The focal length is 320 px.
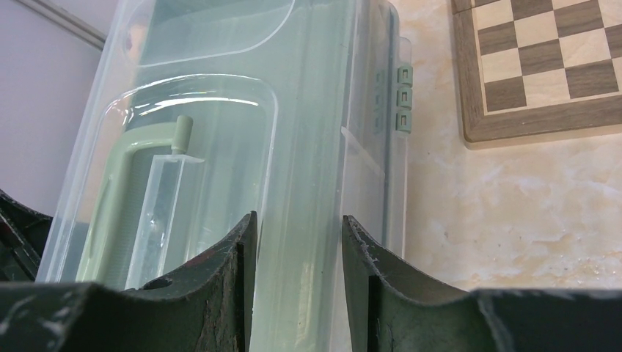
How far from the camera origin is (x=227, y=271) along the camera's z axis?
3.26 inches

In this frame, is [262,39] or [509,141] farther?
[509,141]

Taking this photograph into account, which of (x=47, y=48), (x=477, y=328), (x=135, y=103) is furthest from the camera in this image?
(x=47, y=48)

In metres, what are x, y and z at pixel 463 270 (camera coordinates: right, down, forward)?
(0.140, 0.085, 0.290)

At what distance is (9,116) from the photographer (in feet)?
2.072

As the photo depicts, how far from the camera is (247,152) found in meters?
0.192

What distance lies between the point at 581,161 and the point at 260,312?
11.51 inches

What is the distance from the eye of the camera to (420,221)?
31.9cm

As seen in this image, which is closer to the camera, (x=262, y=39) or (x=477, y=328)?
(x=477, y=328)

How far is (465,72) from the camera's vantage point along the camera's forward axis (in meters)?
0.310

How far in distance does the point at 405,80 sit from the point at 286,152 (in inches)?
4.22

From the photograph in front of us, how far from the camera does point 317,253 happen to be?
0.149m

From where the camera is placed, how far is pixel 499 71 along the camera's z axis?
29.6cm

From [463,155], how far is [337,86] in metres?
0.198

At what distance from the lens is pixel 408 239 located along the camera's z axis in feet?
1.050

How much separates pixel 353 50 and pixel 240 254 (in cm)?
13.8

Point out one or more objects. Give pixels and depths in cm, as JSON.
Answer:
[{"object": "lid", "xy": [221, 110], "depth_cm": 20.7}]

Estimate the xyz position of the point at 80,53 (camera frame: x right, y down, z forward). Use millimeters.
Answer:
(-546, -295, 740)
